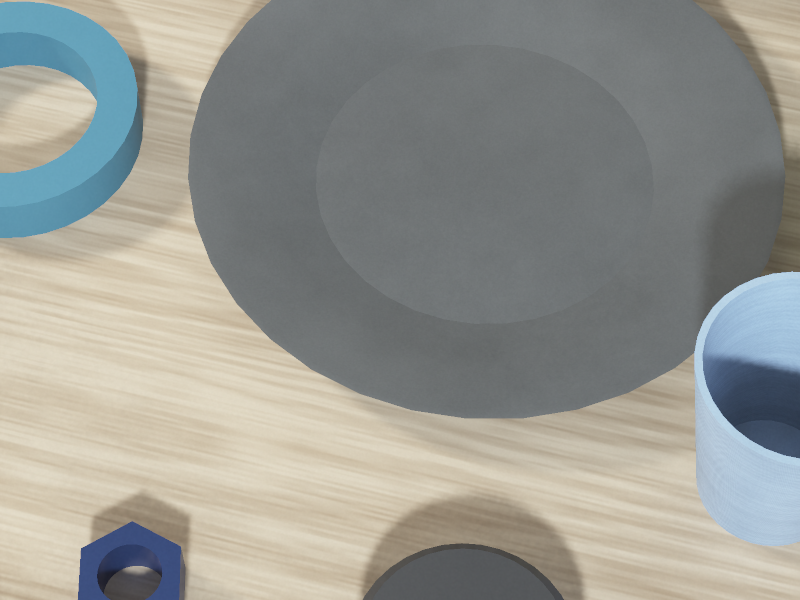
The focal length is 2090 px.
depth to point [793, 241] = 901mm
point [702, 399] camera depth = 757mm
Euclidean distance the plate at [485, 192] to point [669, 240] = 82mm
